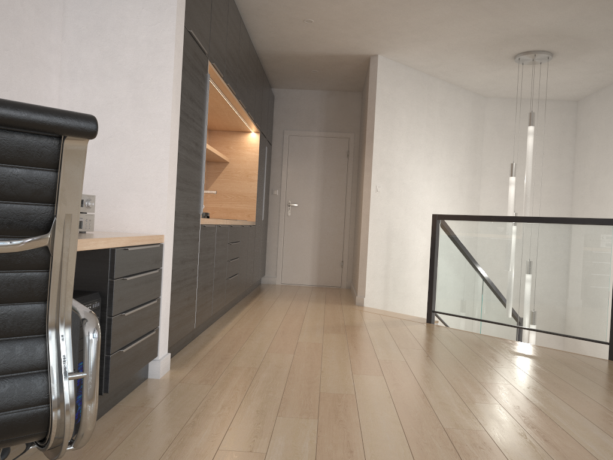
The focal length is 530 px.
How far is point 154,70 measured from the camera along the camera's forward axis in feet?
9.07

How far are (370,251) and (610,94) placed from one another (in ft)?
11.5

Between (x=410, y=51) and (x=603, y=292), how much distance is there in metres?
3.05

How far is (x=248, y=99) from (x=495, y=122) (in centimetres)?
374

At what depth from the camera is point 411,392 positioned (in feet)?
9.07

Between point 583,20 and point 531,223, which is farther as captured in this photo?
point 583,20

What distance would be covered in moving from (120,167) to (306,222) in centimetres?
465

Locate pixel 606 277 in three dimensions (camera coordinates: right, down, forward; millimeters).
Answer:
(2150, 341, 3809)

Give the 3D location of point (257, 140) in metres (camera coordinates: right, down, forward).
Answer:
(-0.56, -1.03, 6.11)

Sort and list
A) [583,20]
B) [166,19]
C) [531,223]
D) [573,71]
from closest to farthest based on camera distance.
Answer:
1. [166,19]
2. [531,223]
3. [583,20]
4. [573,71]

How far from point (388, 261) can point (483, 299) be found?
1575mm

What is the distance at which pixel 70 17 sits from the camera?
109 inches

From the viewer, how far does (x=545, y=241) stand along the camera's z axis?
163 inches

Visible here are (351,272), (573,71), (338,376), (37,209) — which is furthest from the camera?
(351,272)

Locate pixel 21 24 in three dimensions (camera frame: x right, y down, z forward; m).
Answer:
(-1.30, -0.94, 2.42)

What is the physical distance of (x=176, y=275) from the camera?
119 inches

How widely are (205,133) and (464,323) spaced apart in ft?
10.7

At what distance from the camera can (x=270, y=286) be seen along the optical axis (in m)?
7.05

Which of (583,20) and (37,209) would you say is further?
(583,20)

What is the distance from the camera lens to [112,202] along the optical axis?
2.78m

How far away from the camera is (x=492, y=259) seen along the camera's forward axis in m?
4.45

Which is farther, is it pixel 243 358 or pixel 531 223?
pixel 531 223

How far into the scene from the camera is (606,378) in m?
3.24
